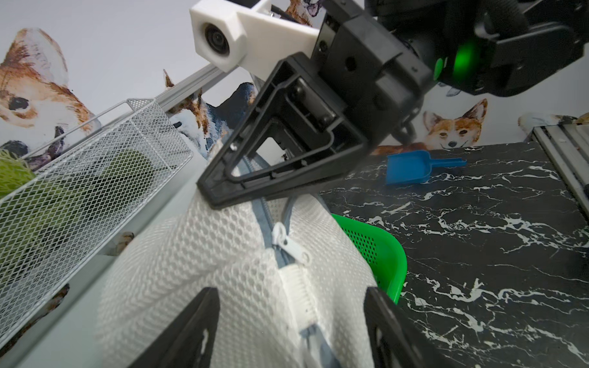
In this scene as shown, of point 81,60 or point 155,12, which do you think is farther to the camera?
point 155,12

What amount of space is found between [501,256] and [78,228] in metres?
0.66

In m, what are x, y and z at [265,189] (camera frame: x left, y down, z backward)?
(0.014, 0.003, -0.108)

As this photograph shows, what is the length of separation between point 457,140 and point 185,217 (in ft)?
2.61

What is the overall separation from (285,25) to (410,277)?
0.46 metres

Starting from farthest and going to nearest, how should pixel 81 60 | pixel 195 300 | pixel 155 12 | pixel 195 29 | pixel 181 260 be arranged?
pixel 155 12, pixel 81 60, pixel 195 29, pixel 181 260, pixel 195 300

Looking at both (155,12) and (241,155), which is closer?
(241,155)

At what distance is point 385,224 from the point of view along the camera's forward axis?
1.762ft

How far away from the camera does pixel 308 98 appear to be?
4.78 inches

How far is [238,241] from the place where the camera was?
0.332 feet

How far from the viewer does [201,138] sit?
1.867ft

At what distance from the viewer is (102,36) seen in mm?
392

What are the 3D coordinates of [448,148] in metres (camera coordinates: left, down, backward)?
(-0.489, -0.107, -0.690)

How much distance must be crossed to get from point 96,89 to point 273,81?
0.45m

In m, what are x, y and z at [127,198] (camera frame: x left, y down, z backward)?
(0.250, 0.020, -0.324)

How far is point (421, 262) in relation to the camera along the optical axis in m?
0.44

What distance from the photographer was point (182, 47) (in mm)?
526

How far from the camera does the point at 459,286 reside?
393 millimetres

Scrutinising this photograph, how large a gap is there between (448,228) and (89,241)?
626 millimetres

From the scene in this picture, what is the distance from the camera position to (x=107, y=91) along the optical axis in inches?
15.70

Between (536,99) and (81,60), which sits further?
(536,99)

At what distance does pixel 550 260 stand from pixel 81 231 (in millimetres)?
711

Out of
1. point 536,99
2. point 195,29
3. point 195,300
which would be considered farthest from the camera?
point 536,99
